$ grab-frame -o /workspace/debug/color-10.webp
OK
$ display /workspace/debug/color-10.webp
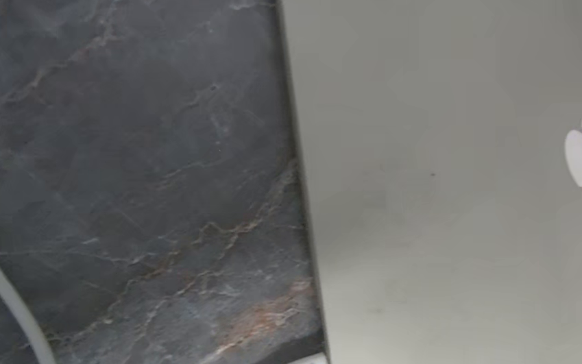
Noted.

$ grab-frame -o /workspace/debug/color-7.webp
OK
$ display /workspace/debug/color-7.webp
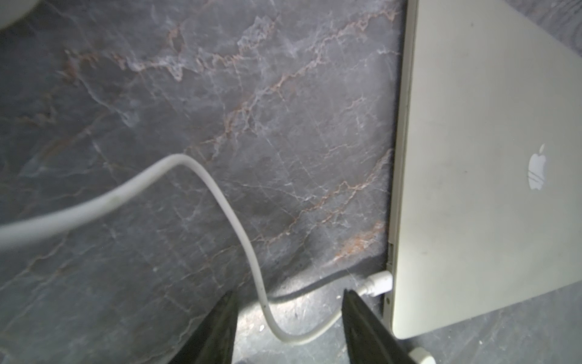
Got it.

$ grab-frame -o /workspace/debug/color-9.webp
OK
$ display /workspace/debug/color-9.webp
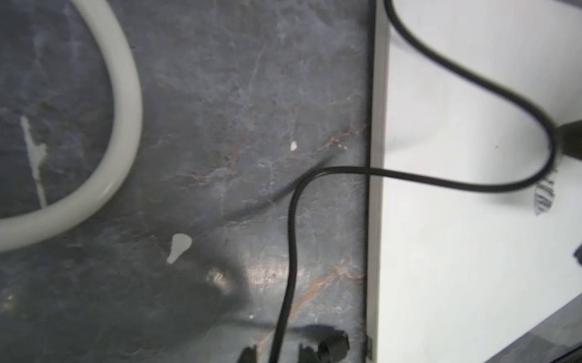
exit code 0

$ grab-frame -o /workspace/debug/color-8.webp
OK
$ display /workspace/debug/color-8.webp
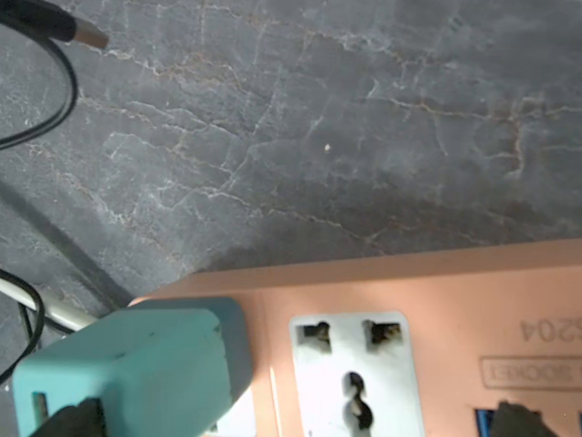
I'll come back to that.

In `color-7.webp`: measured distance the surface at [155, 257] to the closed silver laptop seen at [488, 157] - 21.3 cm
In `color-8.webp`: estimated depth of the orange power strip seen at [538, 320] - 10.6 cm
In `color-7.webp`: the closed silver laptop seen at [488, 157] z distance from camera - 14.6 cm
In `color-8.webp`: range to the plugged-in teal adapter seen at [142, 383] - 10.2 cm
